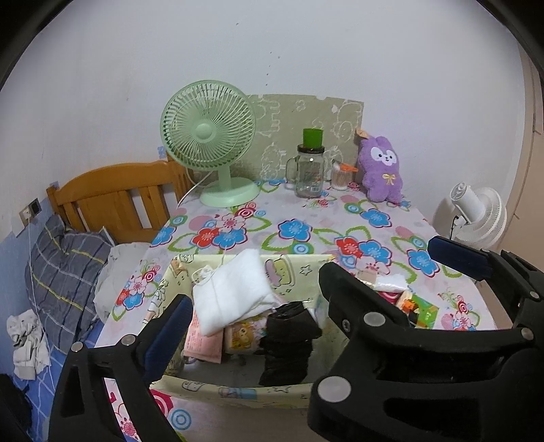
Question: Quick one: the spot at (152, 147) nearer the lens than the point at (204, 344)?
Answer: No.

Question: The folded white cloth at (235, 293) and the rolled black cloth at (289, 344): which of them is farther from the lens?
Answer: folded white cloth

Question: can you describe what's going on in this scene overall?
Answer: a table with a flowery cover stands in a room with pale walls, with a wooden bench behind it on the left. an open box of mixed items sits at the front, and a green fan, a blender-like jar and a purple plush toy are towards the back. black robot parts take up much of the foreground.

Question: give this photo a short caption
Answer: cluttered table with a floral cloth

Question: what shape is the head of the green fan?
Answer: round

